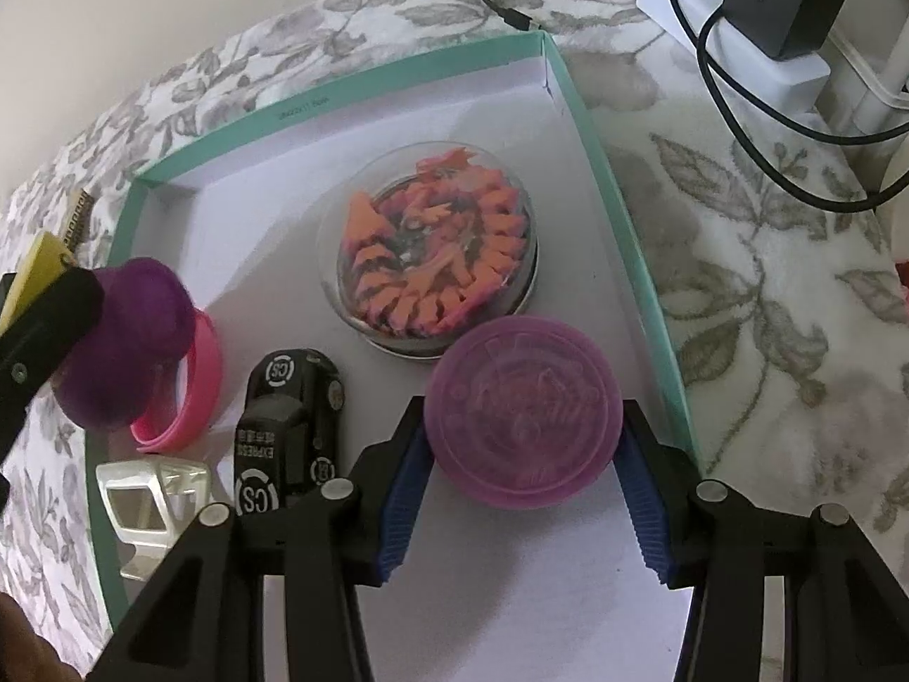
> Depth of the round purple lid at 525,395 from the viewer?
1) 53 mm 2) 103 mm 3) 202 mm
2
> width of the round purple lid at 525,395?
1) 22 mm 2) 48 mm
2
